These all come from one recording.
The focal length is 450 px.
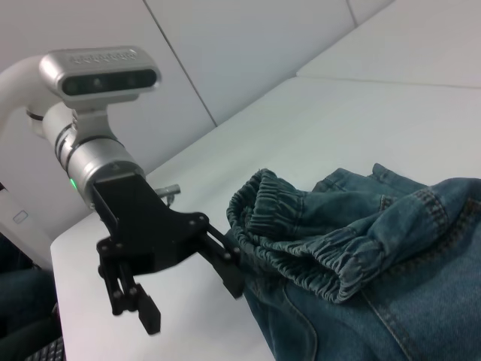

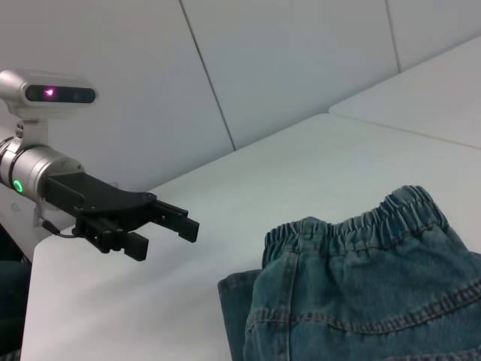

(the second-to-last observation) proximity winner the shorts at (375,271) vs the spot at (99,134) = the shorts at (375,271)
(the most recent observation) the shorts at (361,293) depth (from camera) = 35.6 centimeters
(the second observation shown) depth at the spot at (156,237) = 65.3 centimeters
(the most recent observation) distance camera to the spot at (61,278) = 64.1 centimeters
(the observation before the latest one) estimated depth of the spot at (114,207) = 38.7 centimeters
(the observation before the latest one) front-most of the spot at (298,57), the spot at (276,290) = the spot at (276,290)
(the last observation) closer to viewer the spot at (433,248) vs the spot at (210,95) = the spot at (433,248)
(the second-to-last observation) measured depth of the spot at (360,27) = 103.0 centimeters
